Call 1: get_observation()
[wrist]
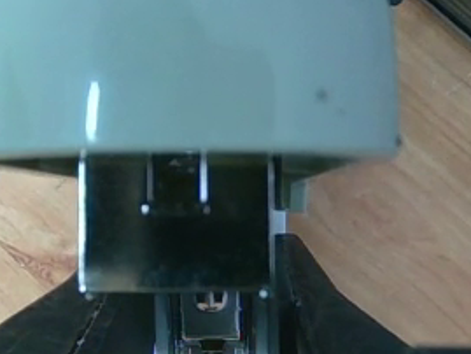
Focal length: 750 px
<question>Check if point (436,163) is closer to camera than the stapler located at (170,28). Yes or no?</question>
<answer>No</answer>
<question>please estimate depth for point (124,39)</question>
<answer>About 8.4 cm</answer>
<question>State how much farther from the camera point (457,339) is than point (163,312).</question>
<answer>About 5.5 cm</answer>
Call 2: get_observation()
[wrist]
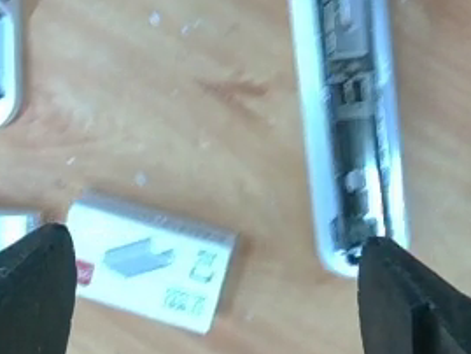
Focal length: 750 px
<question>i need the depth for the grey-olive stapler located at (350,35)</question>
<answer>About 21.0 cm</answer>
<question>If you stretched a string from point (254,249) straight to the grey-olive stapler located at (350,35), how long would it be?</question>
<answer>About 8.5 cm</answer>
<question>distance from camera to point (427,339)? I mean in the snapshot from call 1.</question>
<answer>About 18.3 cm</answer>
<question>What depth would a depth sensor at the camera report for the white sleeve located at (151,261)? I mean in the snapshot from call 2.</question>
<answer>About 24.5 cm</answer>
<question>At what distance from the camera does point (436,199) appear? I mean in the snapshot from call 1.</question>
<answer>About 17.8 cm</answer>
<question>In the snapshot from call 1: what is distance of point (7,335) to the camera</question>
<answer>About 9.1 cm</answer>
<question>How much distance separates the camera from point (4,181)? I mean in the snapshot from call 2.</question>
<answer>About 26.3 cm</answer>
